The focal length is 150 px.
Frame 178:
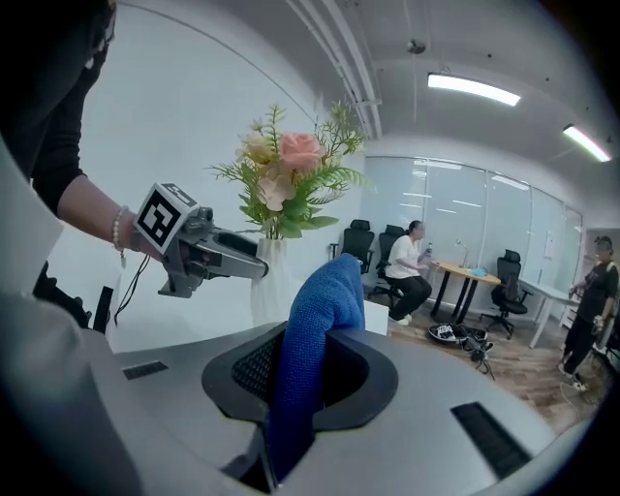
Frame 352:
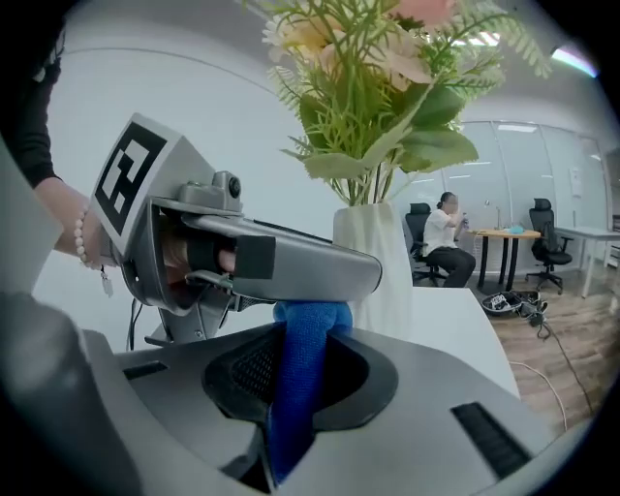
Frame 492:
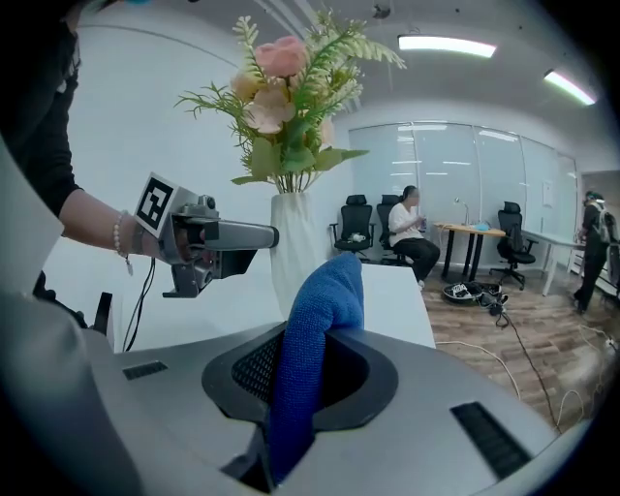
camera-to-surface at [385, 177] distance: 223 centimetres
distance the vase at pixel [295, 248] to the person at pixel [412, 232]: 210 centimetres
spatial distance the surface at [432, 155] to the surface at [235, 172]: 290 centimetres
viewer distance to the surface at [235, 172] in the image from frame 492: 87 centimetres
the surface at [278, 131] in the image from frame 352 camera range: 101 centimetres
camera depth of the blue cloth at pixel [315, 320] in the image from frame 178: 8 centimetres
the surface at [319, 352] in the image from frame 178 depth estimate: 7 centimetres
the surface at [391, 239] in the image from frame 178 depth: 219 centimetres
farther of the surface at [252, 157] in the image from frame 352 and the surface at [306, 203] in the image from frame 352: the surface at [306, 203] in the image from frame 352
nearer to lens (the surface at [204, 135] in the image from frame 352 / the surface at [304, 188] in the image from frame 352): the surface at [204, 135] in the image from frame 352
